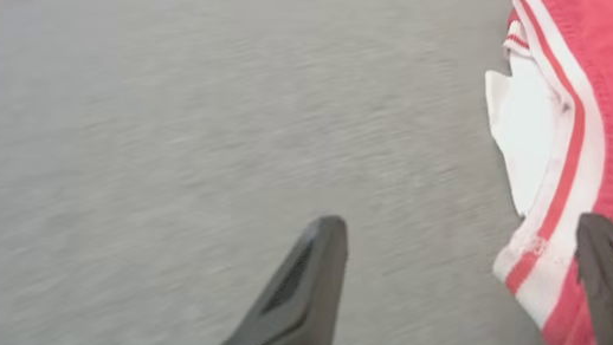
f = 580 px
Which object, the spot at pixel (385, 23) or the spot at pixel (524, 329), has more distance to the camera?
spot at pixel (385, 23)

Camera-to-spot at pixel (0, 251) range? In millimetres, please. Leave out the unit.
174

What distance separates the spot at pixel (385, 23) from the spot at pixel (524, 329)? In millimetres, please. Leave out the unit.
162

